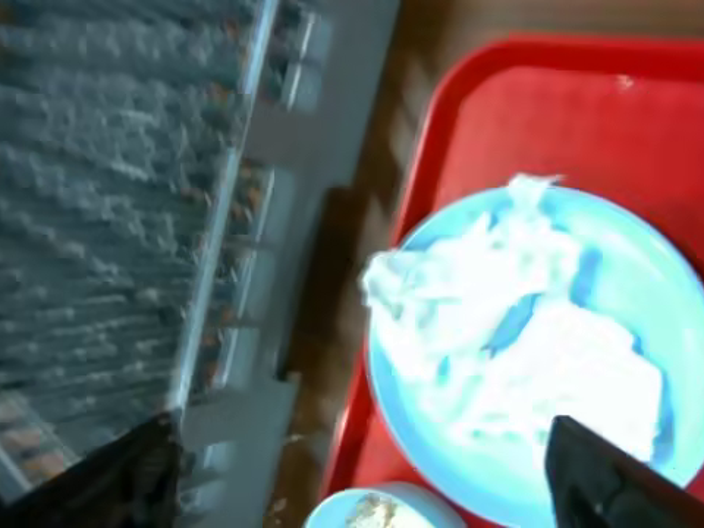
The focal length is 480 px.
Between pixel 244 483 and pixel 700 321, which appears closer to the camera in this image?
pixel 700 321

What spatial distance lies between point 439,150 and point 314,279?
0.428 ft

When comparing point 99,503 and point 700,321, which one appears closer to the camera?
point 99,503

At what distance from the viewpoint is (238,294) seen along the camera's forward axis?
29.9cm

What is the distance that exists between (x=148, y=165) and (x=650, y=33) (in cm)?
39.3

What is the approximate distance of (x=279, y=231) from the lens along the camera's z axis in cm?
30.8

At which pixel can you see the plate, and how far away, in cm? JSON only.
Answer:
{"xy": [423, 426], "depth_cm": 29.5}

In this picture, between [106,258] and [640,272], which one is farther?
[106,258]

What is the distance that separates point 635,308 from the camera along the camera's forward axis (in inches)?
9.27

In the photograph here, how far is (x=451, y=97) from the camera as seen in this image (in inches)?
11.33

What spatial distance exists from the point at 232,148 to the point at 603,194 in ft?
0.66

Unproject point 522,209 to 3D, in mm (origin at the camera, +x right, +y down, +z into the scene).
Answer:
(95, -31, 262)

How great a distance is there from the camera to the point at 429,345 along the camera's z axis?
0.29 meters

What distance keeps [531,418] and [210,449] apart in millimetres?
205

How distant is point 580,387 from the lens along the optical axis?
250mm

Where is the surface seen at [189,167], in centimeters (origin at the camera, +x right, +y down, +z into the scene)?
(-13.7, -8.1, 40.5)

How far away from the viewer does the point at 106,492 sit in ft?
0.23

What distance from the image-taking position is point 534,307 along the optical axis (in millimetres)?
263
